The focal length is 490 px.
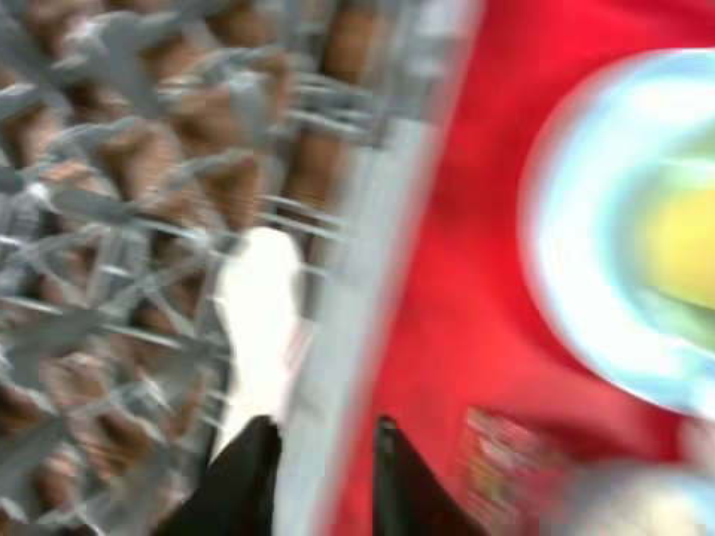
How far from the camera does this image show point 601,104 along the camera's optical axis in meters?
0.251

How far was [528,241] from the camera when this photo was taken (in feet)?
0.863

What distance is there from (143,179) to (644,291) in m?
0.253

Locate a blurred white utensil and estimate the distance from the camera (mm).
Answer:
[258,314], 212 mm

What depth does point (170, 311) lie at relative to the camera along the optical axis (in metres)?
0.224

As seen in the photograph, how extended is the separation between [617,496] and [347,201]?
7.29 inches

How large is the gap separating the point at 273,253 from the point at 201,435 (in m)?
0.095

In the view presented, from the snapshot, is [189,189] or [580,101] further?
[580,101]

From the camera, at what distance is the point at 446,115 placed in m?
0.257

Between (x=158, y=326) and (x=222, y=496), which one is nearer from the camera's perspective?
(x=222, y=496)

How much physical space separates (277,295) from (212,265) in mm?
39

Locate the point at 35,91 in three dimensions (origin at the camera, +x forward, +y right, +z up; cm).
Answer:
(21.2, -14.9, 8.2)

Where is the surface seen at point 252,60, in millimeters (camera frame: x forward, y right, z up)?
(230, -51, 101)

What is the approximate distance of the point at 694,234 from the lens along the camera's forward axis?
0.703 feet

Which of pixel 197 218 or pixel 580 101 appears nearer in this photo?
pixel 197 218

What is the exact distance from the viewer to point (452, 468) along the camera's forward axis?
0.257m

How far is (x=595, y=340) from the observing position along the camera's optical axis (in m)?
0.250

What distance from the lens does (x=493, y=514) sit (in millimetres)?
255
